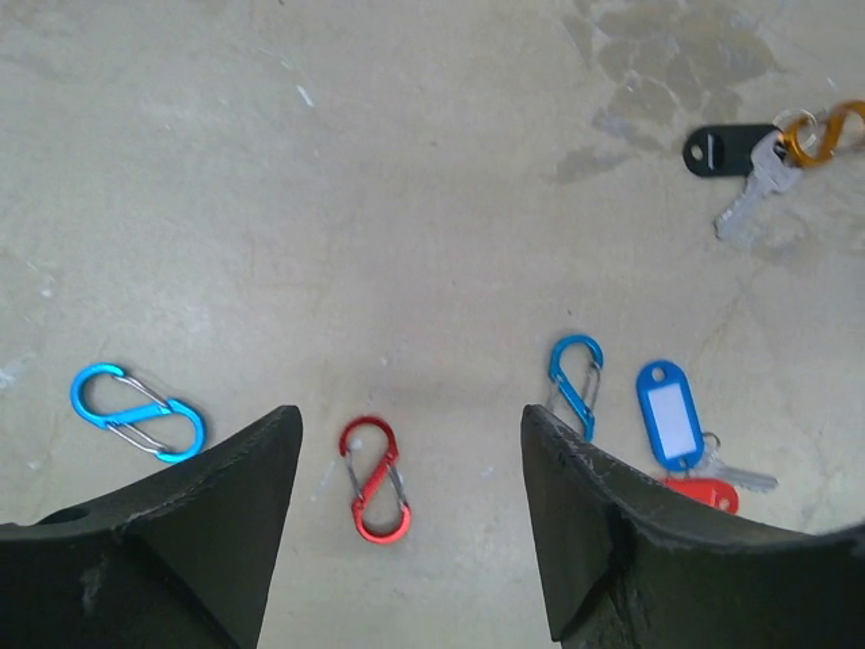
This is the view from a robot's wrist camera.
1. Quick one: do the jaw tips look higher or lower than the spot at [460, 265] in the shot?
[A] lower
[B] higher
A
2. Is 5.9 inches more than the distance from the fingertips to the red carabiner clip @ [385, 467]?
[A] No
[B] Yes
B
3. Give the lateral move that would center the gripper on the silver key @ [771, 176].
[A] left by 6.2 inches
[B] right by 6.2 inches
B
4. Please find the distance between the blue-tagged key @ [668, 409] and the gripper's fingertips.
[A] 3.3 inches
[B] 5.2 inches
B
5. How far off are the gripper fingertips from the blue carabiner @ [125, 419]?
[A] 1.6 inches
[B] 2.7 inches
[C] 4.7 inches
C
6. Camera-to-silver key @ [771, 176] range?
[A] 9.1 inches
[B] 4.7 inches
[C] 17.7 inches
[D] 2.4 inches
A
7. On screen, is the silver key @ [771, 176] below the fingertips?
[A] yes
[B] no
B
